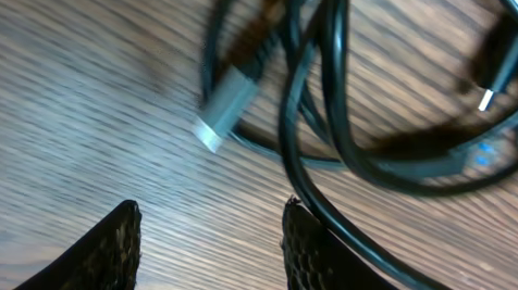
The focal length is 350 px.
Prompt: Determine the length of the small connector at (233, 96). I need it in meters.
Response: around 0.026 m

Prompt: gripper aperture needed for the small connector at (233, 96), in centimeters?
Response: I'd estimate 1.1 cm.

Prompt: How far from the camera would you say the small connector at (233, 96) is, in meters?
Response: The small connector at (233, 96) sits about 0.111 m away.

